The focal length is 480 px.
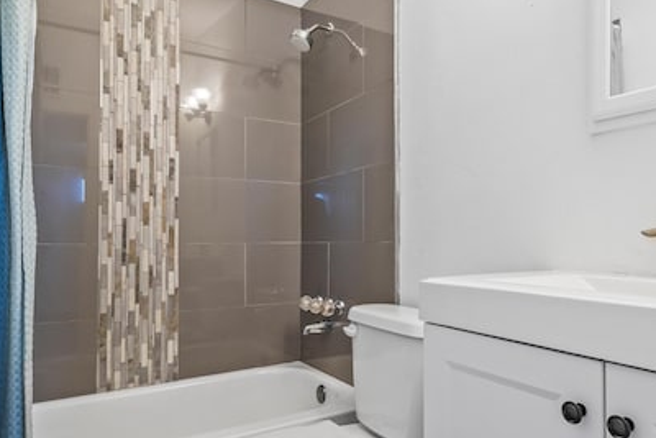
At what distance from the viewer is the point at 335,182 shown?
205cm

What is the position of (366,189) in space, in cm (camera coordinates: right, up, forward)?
(15, 11, 184)

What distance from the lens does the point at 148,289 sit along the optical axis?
2046mm

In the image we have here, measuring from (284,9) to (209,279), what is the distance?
51.9 inches

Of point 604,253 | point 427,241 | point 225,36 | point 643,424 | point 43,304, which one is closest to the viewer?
point 643,424

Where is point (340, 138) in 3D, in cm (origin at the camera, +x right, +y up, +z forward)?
(6, 33, 202)

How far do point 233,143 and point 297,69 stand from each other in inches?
19.2

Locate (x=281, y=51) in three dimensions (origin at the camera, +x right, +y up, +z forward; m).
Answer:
(-0.21, 0.79, 2.34)

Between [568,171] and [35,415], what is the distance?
6.11 feet

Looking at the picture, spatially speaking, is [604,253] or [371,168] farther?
[371,168]

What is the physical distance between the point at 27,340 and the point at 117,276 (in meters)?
0.85

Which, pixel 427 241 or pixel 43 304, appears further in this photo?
pixel 43 304

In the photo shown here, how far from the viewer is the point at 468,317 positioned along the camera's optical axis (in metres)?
0.80

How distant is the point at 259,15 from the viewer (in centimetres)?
231

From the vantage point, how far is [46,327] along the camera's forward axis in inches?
74.1

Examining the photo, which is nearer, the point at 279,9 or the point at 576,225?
the point at 576,225

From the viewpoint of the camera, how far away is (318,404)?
1.94m

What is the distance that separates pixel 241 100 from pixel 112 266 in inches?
35.2

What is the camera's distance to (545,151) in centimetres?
115

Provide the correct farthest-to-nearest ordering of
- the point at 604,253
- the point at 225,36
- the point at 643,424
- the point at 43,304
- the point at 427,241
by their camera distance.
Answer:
the point at 225,36, the point at 43,304, the point at 427,241, the point at 604,253, the point at 643,424

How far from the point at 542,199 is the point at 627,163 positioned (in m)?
0.22

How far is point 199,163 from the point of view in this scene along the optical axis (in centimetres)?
216

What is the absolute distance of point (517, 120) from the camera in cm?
123
